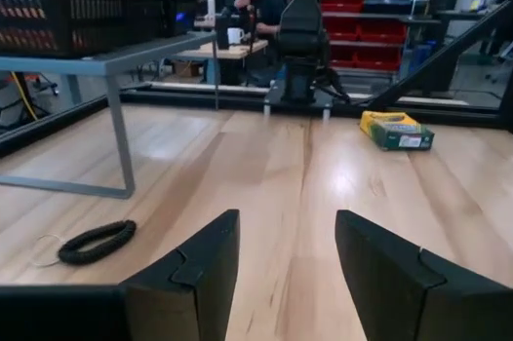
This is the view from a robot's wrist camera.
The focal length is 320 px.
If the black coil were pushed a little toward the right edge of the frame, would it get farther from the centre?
no
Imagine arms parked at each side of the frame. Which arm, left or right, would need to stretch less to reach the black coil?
left
